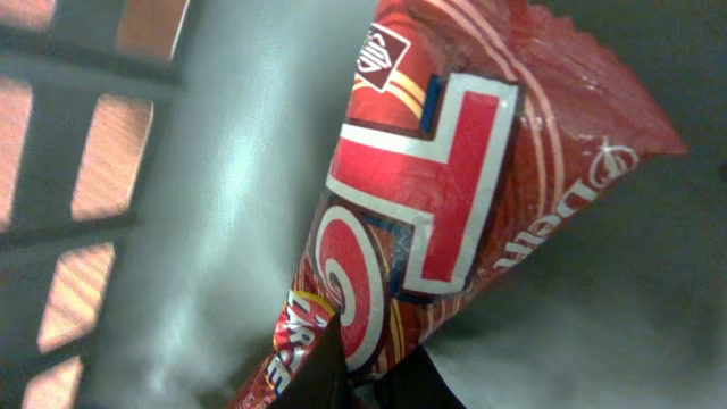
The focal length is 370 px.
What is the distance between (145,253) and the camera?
3.90 inches

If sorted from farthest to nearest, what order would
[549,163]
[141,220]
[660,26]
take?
[141,220]
[660,26]
[549,163]

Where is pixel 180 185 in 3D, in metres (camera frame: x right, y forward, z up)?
(-0.049, 0.095, 0.005)

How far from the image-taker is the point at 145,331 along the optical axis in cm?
10.8

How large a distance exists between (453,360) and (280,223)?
2.26 inches

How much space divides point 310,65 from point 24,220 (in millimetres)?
65

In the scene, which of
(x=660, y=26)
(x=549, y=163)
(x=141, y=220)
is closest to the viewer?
(x=549, y=163)

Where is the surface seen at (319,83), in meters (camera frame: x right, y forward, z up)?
(-0.011, 0.087, 0.029)

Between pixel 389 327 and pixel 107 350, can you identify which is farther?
pixel 107 350

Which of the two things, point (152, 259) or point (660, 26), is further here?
point (152, 259)

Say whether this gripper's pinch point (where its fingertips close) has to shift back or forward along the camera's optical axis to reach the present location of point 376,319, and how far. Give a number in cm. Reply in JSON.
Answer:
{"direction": "back", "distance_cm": 3.2}

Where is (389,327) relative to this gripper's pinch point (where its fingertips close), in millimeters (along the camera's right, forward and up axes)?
(5, -32, 13)

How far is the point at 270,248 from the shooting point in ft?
0.321

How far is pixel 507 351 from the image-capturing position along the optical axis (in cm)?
9.2

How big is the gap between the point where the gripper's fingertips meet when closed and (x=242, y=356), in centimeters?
3.8

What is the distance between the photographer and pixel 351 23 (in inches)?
3.24

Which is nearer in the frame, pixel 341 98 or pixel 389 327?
pixel 389 327

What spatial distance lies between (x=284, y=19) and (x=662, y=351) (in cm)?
11.6

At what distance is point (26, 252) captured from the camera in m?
0.071

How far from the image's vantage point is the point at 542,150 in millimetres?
51

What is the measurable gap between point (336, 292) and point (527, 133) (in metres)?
0.043

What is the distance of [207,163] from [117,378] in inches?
2.92

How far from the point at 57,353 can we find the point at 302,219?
70 millimetres

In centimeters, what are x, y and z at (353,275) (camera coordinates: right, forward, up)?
(-0.2, 6.5, -1.2)

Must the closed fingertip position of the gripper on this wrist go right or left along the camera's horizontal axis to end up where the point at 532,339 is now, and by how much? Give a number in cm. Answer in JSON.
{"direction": "right", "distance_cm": 4.1}

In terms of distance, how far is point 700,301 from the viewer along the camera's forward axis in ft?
0.263

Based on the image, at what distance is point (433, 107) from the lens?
5.4 cm
